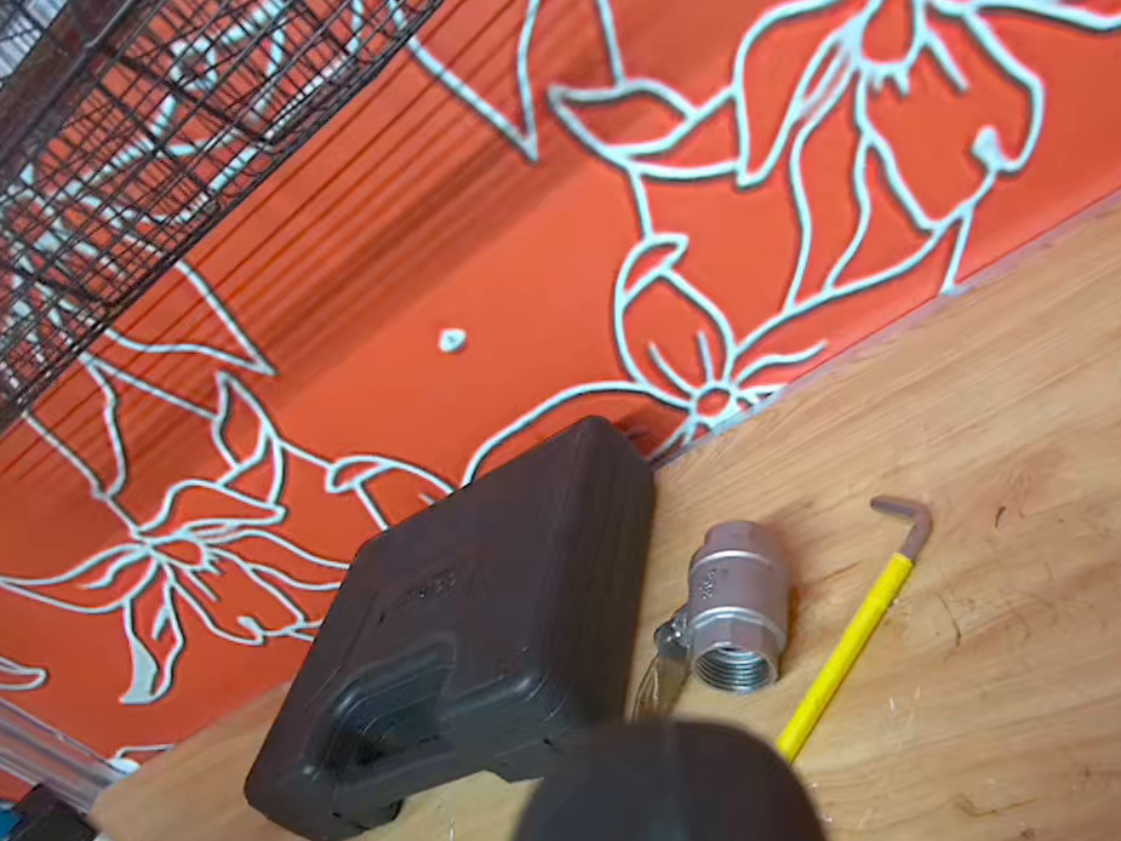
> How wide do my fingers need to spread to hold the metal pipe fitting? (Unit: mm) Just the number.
44
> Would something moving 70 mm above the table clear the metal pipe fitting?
Yep.
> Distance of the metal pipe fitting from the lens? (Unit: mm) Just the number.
345
